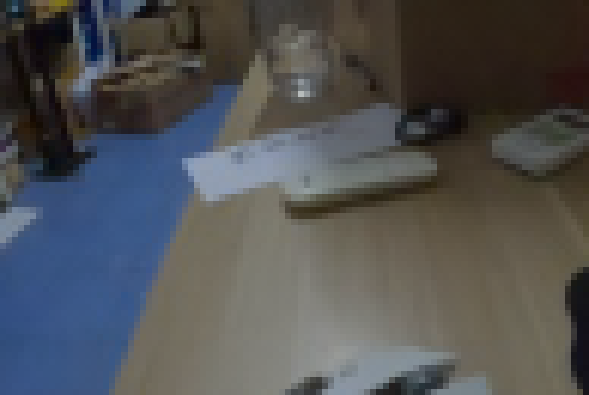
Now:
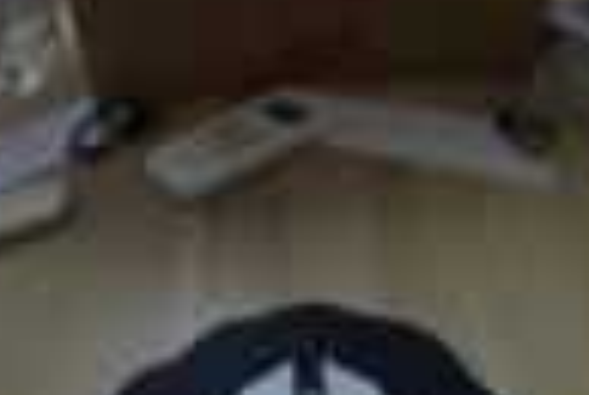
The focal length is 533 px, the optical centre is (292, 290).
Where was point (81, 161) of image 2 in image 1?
[416, 145]
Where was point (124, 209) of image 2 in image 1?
[484, 178]
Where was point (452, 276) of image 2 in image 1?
out of view
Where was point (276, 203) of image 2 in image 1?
out of view
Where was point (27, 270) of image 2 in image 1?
[423, 214]
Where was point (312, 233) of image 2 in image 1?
out of view
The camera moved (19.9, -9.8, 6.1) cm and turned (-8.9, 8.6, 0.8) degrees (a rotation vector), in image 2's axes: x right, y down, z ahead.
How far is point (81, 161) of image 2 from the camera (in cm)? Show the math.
Match in image 1: (416, 145)
Lens distortion: too large to triangulate
Estimated depth ≈ 37.2 cm
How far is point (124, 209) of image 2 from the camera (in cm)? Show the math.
Match in image 1: (484, 178)
Lens distortion: too large to triangulate
Estimated depth ≈ 33.2 cm
